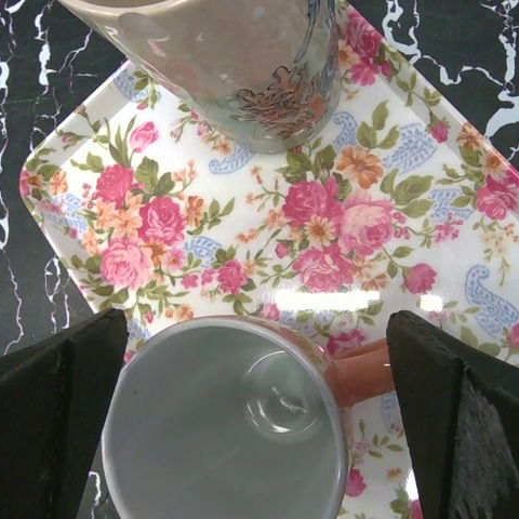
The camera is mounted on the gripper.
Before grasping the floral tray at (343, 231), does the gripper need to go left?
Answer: No.
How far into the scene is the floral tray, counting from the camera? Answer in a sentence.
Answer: Looking through the camera, the floral tray is about 0.246 metres away.
